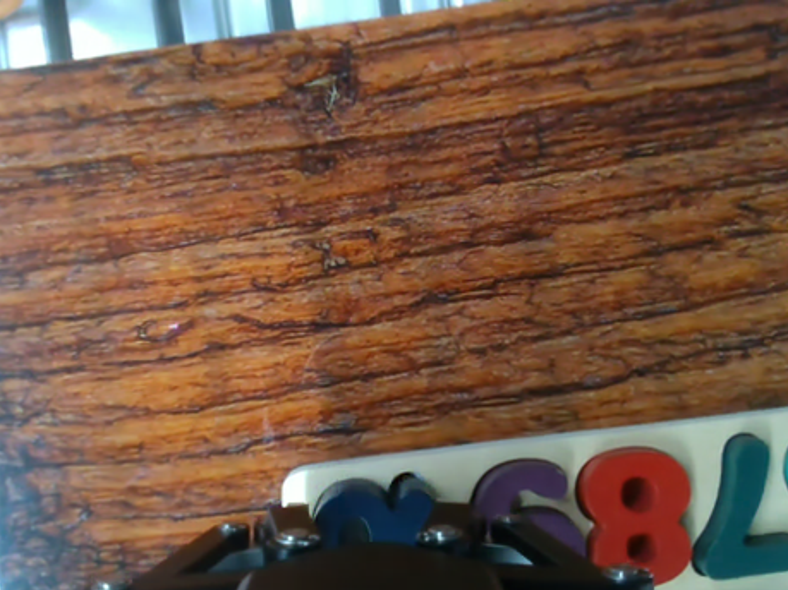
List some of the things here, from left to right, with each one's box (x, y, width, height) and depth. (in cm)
1. purple number piece: [472, 460, 113, 96]; 26.5 cm
2. red number eight: [577, 448, 115, 137]; 26.8 cm

